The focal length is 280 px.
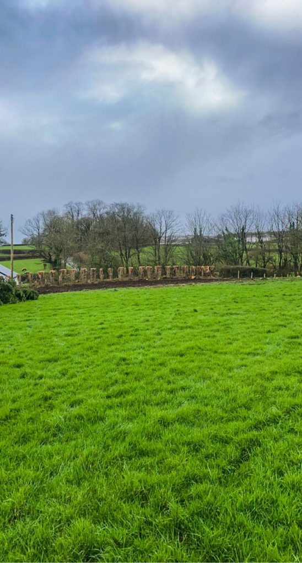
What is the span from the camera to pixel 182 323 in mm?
7141

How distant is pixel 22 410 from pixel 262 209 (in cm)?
3168

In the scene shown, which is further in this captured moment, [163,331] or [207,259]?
[207,259]

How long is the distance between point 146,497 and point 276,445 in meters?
1.21

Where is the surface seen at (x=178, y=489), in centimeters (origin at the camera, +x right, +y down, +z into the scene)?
(20, 151, 199)

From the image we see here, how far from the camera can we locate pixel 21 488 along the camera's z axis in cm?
200

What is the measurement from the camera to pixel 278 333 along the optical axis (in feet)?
19.5

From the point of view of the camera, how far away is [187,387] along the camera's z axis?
3586mm

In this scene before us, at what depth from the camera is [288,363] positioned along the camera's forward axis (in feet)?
13.9

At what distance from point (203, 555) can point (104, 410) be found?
68.1 inches

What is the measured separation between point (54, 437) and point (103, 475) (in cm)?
75

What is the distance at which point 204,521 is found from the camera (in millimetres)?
1739

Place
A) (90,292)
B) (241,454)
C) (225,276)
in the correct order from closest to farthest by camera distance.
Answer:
(241,454) → (90,292) → (225,276)

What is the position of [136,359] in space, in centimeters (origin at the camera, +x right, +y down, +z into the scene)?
(-24, 132, 463)

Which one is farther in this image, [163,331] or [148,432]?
[163,331]

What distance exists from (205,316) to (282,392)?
15.0 ft

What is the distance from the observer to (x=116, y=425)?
2777 millimetres

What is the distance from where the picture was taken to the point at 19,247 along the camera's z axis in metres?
50.0

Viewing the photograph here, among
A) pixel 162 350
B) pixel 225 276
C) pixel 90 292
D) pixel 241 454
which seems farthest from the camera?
pixel 225 276

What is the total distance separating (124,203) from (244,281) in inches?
747

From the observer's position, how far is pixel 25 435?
267cm

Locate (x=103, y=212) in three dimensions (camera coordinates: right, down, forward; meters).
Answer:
(-6.00, -8.81, 35.12)

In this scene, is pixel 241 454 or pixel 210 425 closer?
pixel 241 454
